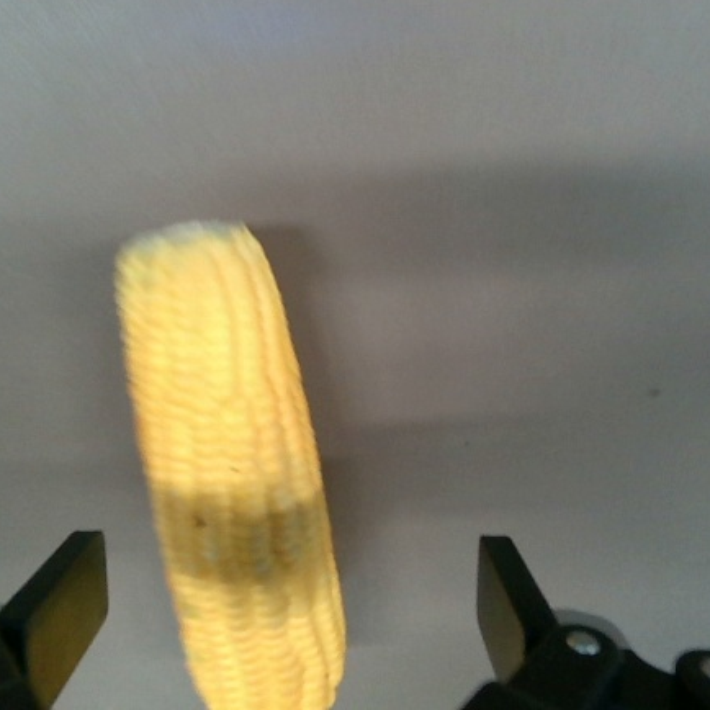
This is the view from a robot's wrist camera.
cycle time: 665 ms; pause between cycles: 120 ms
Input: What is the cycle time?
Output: The cycle time is 665 ms.
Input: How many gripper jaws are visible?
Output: Two gripper jaws are visible.
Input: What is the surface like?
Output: It is a plain, smooth grey surface with some soft shadows across it.
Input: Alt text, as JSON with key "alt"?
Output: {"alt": "A yellow corn cob on a grey surface, with black gripper jaws at the bottom edge"}
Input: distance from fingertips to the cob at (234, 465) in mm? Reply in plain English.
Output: The cob at (234, 465) lies roughly 27 mm from the fingertips.
